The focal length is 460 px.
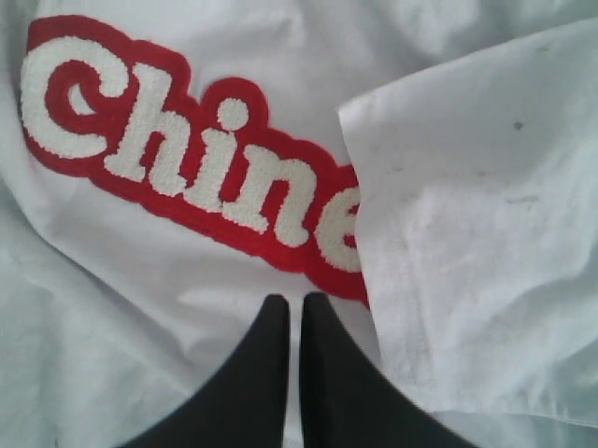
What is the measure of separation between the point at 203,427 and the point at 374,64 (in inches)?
8.16

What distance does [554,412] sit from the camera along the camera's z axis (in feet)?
0.67

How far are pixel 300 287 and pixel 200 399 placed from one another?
0.561 ft

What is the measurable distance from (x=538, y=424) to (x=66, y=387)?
0.24 m

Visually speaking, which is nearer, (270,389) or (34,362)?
(270,389)

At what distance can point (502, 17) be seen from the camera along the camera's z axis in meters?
0.22

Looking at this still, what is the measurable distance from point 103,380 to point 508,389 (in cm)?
20.9

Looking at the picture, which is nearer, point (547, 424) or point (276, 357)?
point (276, 357)

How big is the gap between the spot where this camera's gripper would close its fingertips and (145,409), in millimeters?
174

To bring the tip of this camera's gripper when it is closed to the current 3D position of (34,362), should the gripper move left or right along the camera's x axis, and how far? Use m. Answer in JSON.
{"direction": "left", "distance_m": 0.148}

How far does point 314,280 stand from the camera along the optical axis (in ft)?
0.78

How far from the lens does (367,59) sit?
9.32 inches

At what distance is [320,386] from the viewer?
0.255 feet

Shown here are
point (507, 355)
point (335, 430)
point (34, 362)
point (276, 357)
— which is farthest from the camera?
point (34, 362)

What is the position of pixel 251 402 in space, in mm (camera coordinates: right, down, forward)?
(-7, 30, 70)

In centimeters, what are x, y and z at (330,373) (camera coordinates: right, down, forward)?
(0.6, 3.0, 8.0)

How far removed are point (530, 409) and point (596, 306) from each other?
0.06m

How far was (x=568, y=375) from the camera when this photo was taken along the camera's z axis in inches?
8.07

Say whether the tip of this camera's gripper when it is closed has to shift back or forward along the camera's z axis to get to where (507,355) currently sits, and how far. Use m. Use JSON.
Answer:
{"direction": "forward", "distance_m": 0.085}

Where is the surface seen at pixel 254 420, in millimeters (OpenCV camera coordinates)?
(-6, 31, 65)

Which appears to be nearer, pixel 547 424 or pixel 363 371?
pixel 363 371

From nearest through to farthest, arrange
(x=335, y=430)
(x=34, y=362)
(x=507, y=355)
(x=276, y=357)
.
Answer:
(x=335, y=430)
(x=276, y=357)
(x=507, y=355)
(x=34, y=362)

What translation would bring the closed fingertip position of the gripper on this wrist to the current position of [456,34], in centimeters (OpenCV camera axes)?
(7.7, -11.3, 10.5)

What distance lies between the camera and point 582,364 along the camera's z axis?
0.666 feet

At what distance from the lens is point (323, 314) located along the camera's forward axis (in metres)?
0.10

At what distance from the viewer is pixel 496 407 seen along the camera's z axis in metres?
0.21
